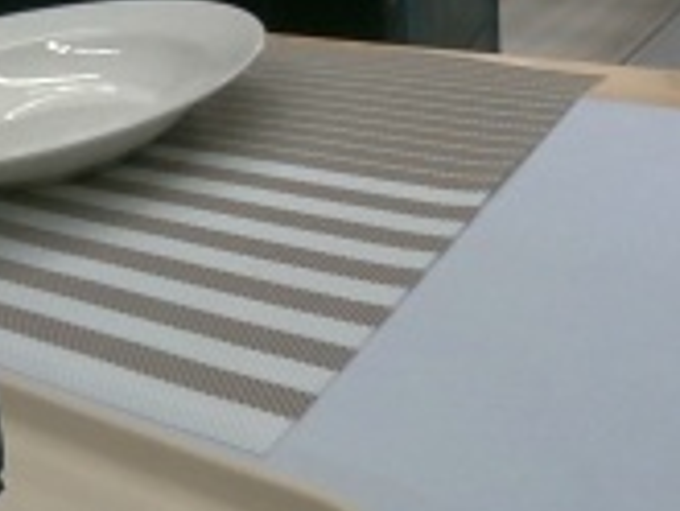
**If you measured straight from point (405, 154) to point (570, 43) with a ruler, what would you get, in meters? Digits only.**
2.418

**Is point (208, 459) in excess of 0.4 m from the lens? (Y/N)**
N

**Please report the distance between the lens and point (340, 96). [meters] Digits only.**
0.444

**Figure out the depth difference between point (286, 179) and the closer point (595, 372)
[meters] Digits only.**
0.128

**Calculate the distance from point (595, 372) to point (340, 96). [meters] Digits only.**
0.240

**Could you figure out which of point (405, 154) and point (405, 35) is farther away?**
point (405, 35)

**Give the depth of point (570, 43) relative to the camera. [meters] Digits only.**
2.633

